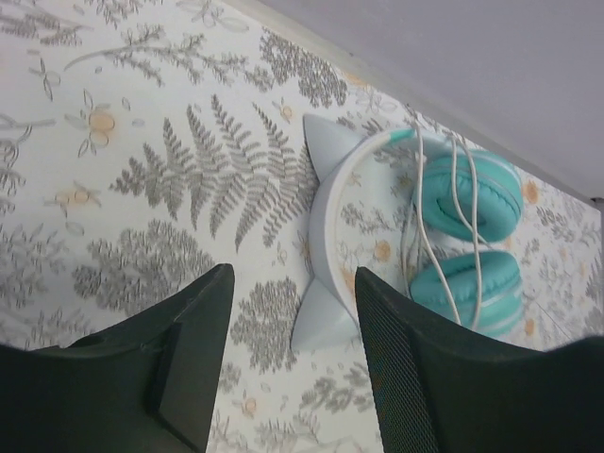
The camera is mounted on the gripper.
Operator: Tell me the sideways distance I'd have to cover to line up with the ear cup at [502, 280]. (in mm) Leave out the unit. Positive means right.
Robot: 152
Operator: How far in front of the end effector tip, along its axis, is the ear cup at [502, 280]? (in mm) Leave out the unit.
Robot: 62
